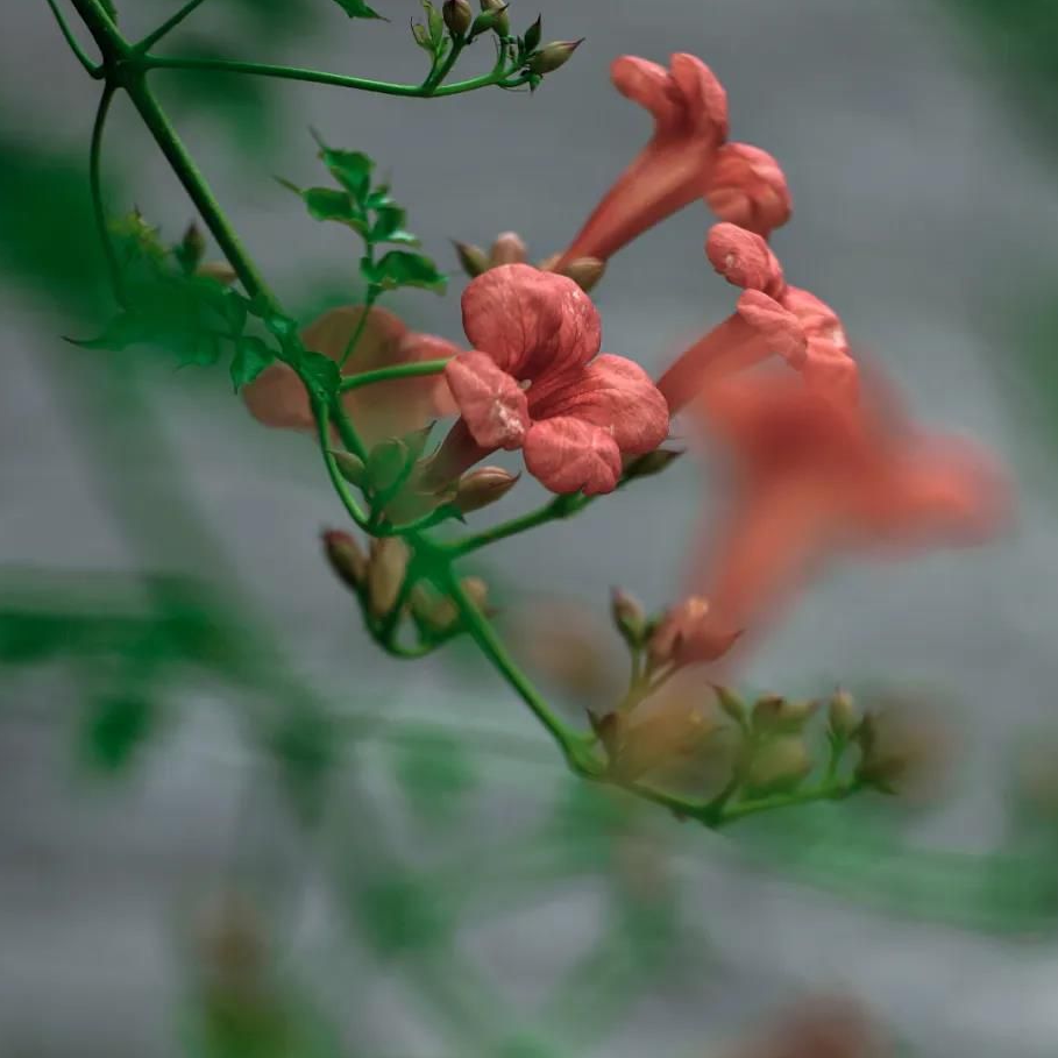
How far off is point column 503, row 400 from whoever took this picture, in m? 0.549
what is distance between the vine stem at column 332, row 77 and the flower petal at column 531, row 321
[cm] 7.3
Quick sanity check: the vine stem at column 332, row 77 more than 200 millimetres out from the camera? yes
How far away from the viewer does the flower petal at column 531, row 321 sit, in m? 0.556
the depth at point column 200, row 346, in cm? 56.1
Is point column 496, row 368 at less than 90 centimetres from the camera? yes
